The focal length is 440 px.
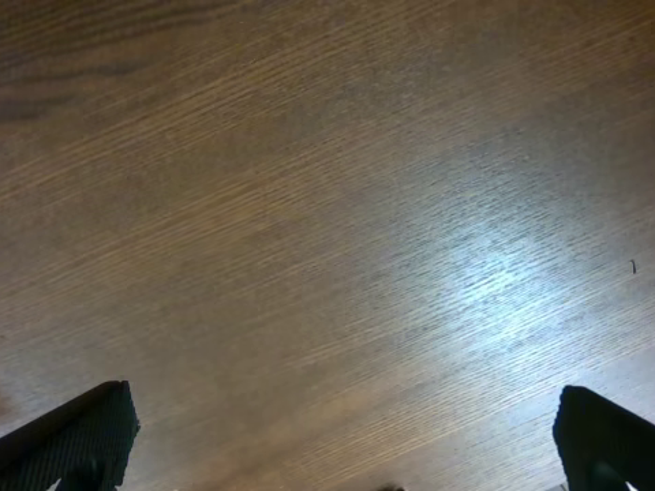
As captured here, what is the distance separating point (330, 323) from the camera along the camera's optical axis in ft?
0.882

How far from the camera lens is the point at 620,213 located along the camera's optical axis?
0.259 m

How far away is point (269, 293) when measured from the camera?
0.259 meters

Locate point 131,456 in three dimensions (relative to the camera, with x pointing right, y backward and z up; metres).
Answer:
(-0.127, -0.290, -0.137)

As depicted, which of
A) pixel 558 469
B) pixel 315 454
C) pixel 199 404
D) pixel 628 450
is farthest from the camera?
pixel 558 469

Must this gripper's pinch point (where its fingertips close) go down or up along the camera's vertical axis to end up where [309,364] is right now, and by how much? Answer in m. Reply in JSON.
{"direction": "down", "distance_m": 0.040}

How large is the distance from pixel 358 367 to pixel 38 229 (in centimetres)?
19.7

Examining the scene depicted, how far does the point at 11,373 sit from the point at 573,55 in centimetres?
36.2

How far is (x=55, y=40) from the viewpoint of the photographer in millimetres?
209

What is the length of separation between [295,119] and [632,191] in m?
0.202

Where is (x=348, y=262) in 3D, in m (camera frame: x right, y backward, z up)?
(0.012, -0.256, -0.010)

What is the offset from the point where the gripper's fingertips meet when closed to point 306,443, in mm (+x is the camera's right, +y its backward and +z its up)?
(-17, -203, -99)

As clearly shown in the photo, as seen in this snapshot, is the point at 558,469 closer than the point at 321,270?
No

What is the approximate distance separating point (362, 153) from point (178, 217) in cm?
10.5

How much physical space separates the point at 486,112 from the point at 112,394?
0.714 feet

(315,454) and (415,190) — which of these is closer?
(415,190)

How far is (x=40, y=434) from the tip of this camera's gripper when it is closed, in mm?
54

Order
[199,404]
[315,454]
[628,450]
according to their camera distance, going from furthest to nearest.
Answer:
[315,454] → [199,404] → [628,450]

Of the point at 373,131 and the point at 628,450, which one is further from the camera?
the point at 373,131

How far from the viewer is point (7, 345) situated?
10.16 inches

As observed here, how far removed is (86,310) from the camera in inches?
10.02

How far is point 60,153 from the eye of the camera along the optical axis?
225 mm

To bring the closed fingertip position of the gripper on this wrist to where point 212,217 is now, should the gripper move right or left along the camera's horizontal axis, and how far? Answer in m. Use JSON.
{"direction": "left", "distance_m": 0.065}

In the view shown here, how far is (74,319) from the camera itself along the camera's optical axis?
25.6 cm

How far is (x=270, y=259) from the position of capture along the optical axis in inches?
9.94

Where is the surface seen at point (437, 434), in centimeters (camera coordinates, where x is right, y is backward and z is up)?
(7.6, -30.4, -13.1)

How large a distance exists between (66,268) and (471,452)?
288 millimetres
